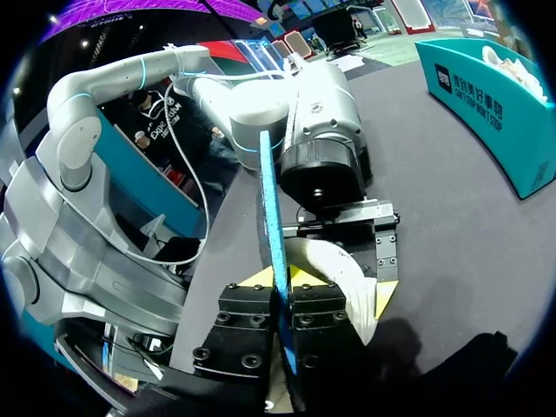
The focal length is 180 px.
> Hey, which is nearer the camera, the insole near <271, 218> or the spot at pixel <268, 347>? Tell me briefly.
The spot at pixel <268, 347> sits closer.
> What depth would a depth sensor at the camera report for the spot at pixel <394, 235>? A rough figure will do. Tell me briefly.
Roughly 15cm.
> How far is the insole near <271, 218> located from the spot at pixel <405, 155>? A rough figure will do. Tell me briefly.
About 27cm, straight-line.
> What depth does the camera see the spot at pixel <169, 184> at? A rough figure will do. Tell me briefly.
I'd say 235cm.
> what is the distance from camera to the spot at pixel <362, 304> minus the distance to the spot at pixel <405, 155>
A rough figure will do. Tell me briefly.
My estimate is -14cm.
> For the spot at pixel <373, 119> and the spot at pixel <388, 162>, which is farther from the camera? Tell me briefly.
The spot at pixel <373, 119> is farther.
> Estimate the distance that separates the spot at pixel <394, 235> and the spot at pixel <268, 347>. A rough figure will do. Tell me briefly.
Roughly 15cm.
